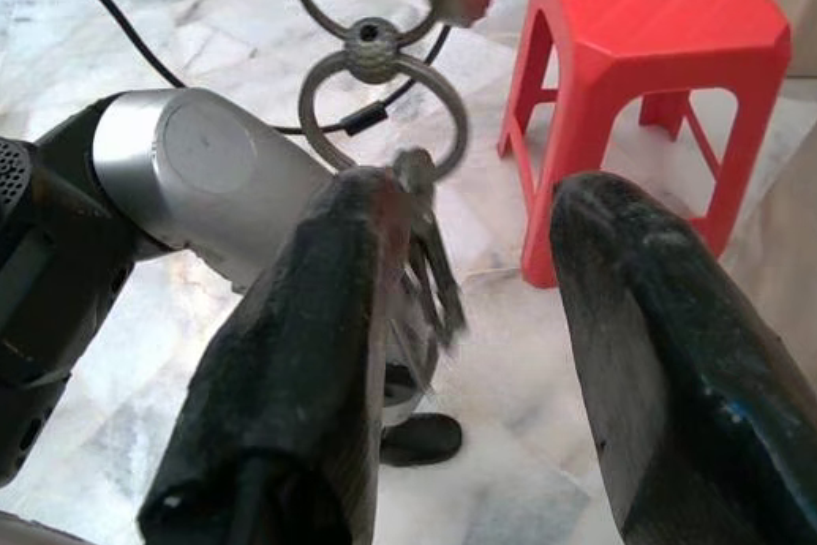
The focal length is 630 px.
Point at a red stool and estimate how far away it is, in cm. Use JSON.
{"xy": [680, 21], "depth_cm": 71.6}
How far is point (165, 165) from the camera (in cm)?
29.0
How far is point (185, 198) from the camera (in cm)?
29.5
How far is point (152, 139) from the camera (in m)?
0.29
